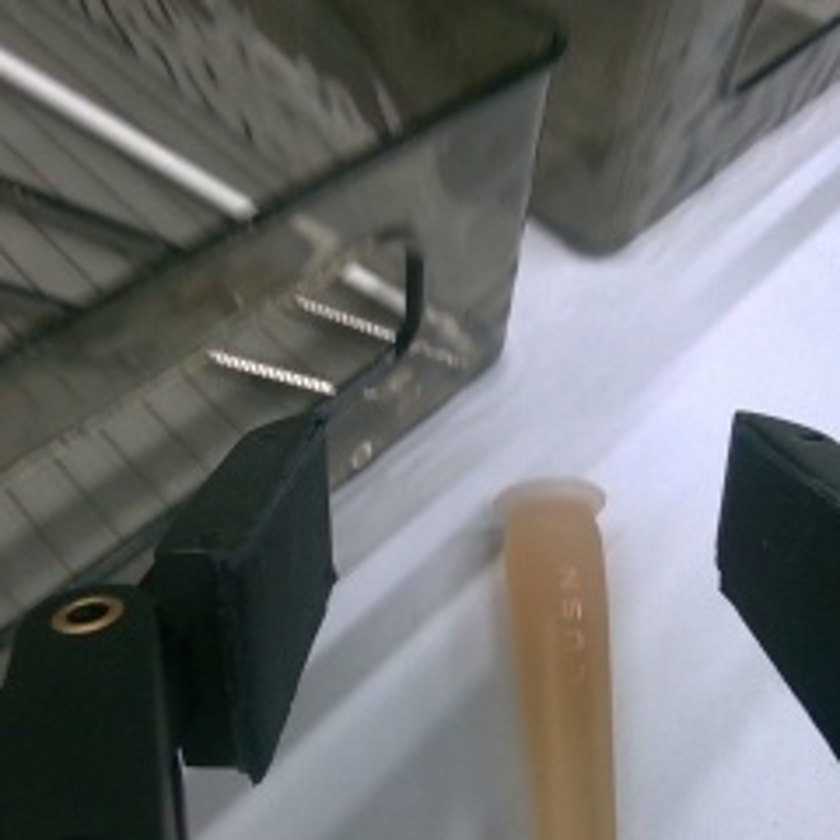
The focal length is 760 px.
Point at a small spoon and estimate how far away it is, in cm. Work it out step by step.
Location: (561, 645)
Edge pixels: (513, 661), (611, 658)
Apparent span = sqrt((611 - 513)^2 + (661 - 658)^2) = 98 px
True span ≈ 1.7 cm
Depth = focal length * true span / apparent span = 760 * 1.7 / 98 = 13.2 cm
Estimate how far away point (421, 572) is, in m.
0.15
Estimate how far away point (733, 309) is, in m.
0.19
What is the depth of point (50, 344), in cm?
7.7
